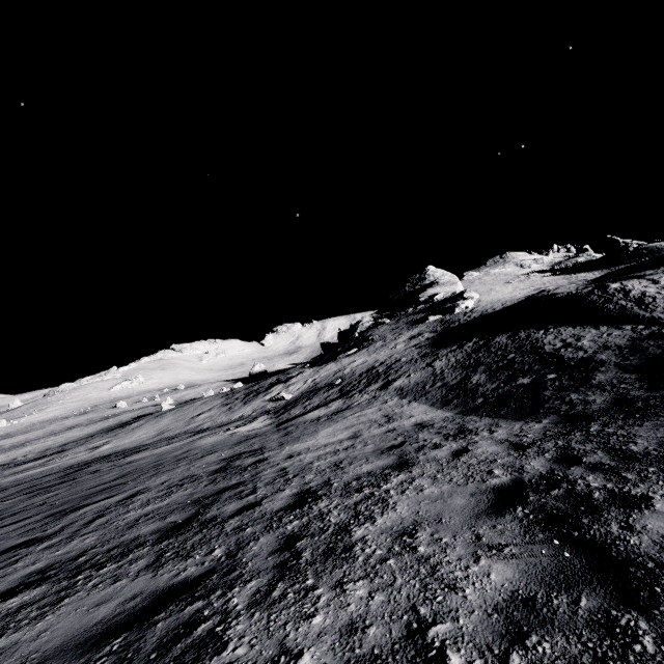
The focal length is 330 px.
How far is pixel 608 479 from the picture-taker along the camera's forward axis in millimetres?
3922

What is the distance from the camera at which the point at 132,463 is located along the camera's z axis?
15094 mm

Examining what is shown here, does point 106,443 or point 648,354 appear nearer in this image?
point 648,354

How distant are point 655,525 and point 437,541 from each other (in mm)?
1835

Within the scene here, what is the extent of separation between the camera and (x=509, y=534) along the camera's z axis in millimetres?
3238

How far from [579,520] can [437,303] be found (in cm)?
5282

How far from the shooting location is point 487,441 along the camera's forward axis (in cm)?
698

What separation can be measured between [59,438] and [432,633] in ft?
183

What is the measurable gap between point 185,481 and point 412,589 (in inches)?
316

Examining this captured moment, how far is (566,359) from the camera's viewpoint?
1293 cm

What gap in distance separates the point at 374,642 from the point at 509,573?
1.24m

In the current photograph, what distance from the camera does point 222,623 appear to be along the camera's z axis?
2.79 m

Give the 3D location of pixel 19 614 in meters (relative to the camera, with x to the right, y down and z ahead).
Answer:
(-3.61, 3.26, 3.83)

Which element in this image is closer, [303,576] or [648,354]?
[303,576]

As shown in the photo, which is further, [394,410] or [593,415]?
[394,410]

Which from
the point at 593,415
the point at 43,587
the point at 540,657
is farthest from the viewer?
the point at 593,415

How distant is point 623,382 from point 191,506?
36.0ft

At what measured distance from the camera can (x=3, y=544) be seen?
7031 millimetres

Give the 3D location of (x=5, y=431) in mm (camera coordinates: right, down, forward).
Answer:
(-67261, 20424, 68438)

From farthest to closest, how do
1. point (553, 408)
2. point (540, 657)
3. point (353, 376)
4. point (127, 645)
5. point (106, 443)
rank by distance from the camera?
point (106, 443)
point (353, 376)
point (553, 408)
point (127, 645)
point (540, 657)

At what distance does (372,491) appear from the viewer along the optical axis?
17.2 feet

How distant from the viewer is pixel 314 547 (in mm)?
3756

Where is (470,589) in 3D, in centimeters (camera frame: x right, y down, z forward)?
(107, 200, 257)
